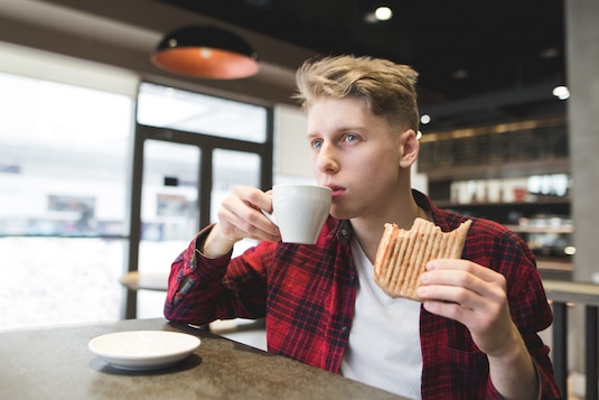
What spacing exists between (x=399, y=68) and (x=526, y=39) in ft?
15.8

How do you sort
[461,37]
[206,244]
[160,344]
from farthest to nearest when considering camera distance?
1. [461,37]
2. [206,244]
3. [160,344]

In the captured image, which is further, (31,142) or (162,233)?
(162,233)

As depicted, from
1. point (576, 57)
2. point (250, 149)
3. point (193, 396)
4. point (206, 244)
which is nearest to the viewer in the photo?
point (193, 396)

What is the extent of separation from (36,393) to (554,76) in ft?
23.5

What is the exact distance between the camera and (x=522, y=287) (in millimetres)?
1058

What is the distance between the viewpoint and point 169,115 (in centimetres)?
558

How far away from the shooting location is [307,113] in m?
1.22

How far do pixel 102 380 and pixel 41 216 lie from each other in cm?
450

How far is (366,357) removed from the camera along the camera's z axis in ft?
3.57

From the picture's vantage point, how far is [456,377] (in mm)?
1005

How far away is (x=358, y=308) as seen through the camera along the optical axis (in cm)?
115

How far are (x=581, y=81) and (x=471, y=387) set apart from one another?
3.75 m

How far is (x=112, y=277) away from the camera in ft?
16.9

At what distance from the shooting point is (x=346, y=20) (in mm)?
4996

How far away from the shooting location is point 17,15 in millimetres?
4222

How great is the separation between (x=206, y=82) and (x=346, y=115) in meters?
4.83

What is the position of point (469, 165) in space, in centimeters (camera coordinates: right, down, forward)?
(233, -48, 669)

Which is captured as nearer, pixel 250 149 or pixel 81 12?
pixel 81 12

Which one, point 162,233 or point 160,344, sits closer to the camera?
point 160,344

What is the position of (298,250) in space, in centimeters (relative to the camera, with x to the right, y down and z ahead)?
(0, 13, 130)

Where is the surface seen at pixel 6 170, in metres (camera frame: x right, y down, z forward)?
(-2.76, -0.27, 4.47)

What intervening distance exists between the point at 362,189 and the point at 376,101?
0.21m
